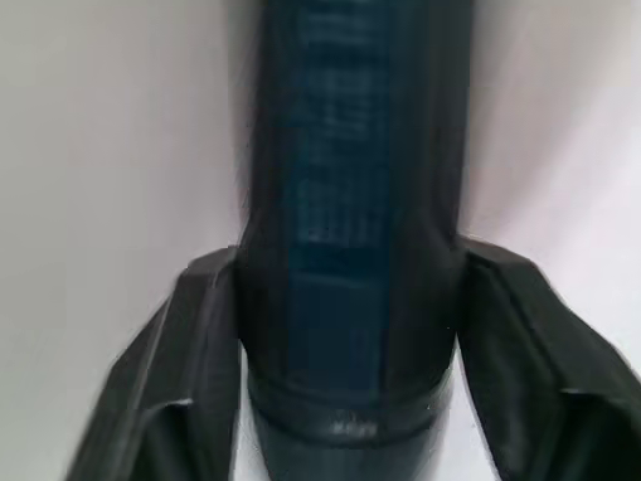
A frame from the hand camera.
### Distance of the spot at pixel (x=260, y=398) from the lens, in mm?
83

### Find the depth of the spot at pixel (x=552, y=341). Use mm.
64

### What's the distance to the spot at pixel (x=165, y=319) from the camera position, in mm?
68

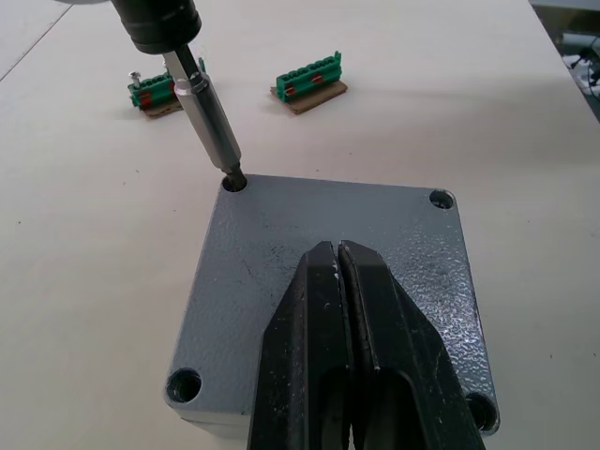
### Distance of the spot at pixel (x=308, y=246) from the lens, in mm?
104

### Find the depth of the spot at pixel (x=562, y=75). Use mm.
238

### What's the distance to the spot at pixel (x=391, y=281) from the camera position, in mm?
75

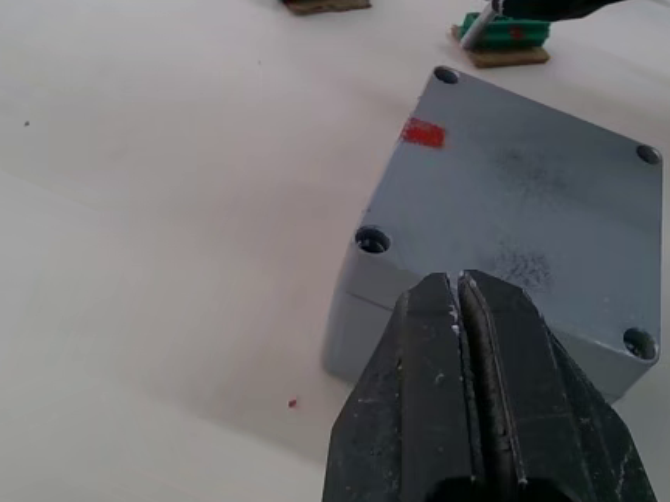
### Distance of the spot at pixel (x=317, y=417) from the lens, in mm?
147

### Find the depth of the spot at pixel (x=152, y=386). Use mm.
144

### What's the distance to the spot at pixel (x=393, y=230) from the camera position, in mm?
130

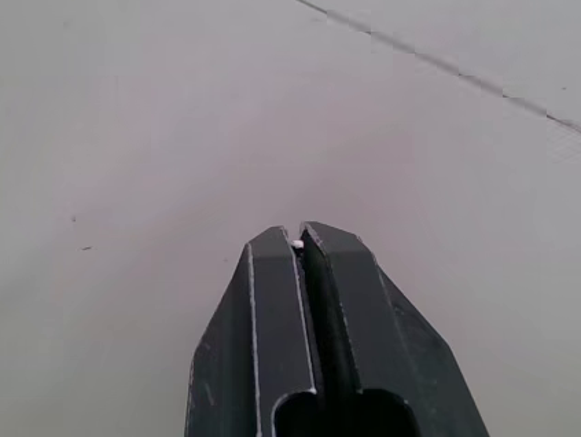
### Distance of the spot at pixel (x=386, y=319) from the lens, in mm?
67

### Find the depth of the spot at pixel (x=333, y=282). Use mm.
72

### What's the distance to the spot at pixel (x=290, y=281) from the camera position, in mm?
73

